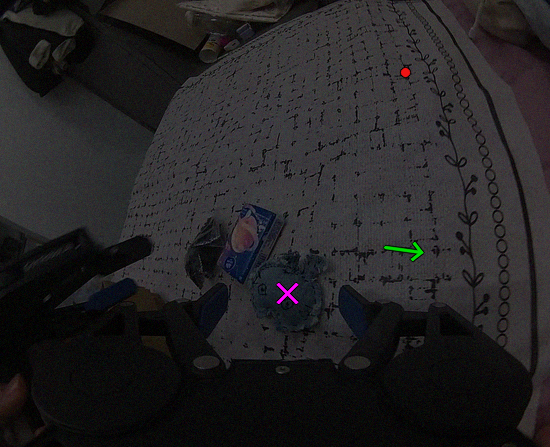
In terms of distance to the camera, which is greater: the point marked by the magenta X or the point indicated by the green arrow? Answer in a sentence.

It's the point marked by the magenta X.

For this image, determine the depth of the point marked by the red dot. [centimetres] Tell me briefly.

Estimated at 21.1 centimetres.

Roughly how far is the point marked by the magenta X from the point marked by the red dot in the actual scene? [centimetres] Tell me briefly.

24.5 centimetres or so.

